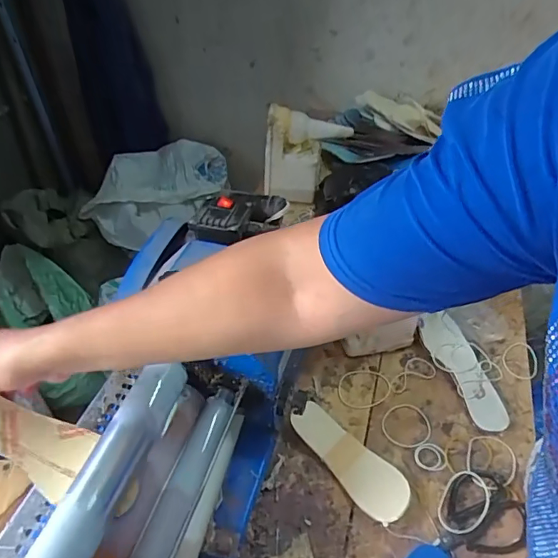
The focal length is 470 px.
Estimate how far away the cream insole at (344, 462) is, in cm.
64.1
